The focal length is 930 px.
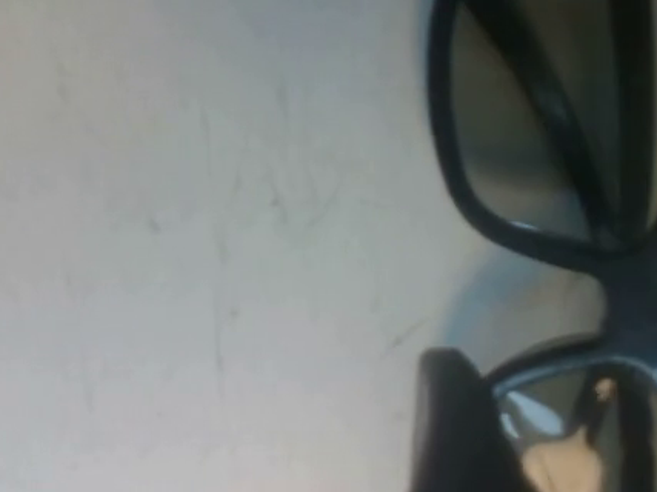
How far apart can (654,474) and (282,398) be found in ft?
0.254

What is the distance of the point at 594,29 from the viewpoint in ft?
0.602

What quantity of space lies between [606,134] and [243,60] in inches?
2.85

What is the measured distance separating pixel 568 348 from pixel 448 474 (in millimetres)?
113

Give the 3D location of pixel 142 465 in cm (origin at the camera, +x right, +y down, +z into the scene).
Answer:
(-3.9, 4.6, 19.5)

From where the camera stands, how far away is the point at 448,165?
0.187m

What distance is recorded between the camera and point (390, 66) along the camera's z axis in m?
0.185

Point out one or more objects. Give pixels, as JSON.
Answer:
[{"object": "glasses", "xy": [646, 282]}]

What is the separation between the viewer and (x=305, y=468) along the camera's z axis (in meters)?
0.200

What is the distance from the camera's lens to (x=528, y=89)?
18.5 cm

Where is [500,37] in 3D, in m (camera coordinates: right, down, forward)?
(0.033, -0.040, 0.182)

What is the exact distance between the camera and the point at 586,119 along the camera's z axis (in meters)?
0.187

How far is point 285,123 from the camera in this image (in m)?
0.184

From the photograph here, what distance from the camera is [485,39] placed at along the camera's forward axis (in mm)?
184

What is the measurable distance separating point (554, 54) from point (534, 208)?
30mm
